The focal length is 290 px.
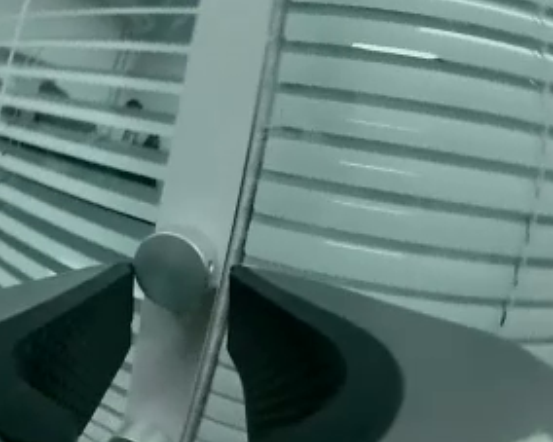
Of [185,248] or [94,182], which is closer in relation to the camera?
[185,248]

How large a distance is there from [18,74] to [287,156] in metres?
0.212

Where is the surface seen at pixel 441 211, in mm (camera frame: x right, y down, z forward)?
(84, -2, 153)

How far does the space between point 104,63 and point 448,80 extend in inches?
7.94

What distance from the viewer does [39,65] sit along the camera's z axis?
14.4 cm

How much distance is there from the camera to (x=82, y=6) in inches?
5.21

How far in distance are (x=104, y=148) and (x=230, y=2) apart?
11.7 cm

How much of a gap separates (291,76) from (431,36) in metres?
0.080

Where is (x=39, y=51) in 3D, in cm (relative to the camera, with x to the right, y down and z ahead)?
(-16.9, -11.6, 14.1)

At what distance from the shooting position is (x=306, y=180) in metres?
0.152

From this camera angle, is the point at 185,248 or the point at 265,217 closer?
the point at 185,248

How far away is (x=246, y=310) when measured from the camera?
3.81 inches

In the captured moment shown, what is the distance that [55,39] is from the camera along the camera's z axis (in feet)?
0.455

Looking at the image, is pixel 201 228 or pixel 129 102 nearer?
pixel 201 228

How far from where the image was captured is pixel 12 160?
160 mm

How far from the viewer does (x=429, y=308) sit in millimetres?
162

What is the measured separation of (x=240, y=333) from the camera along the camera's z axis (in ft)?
0.331

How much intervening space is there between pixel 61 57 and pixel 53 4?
0.048m

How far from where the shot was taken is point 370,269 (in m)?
0.160

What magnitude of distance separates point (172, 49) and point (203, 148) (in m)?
0.081

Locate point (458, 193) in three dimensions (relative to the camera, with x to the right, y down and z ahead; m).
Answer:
(0.094, -0.009, 0.151)
